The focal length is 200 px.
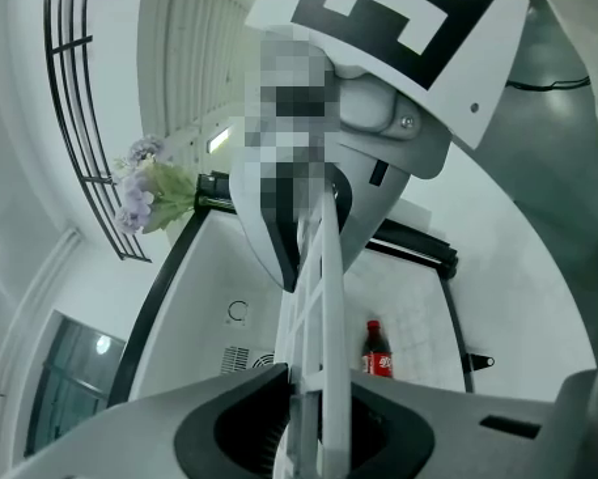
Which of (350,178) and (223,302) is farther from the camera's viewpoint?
(223,302)

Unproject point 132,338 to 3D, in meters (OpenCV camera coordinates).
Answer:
(-0.169, 0.093, 0.147)

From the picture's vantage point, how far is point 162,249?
103.39 inches

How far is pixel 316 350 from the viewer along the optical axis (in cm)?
8.9

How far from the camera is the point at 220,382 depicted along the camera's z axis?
2.80 inches

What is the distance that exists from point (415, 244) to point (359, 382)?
0.312m

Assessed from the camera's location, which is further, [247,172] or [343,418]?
[247,172]

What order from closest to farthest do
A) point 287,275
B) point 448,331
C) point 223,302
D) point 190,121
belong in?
point 287,275 < point 448,331 < point 223,302 < point 190,121

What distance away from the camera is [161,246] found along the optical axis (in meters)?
2.585

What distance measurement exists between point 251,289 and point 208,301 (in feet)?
0.390

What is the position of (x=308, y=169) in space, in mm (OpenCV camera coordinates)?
(5, -38, 105)

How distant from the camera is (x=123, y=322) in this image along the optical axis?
85.20 inches

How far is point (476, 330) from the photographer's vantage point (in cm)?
23.8

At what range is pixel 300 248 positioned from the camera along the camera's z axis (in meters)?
0.139

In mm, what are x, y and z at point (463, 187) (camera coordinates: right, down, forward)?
(359, -126, 361)

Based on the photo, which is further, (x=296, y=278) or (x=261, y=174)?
(x=296, y=278)

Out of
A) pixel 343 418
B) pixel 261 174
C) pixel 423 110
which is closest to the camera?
pixel 343 418

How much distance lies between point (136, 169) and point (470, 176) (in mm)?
599

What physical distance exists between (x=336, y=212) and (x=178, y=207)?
0.234 m

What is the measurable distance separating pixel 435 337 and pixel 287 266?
1.075 ft

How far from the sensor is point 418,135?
0.081 metres

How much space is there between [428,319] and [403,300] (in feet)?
0.240

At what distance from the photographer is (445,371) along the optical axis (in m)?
0.228
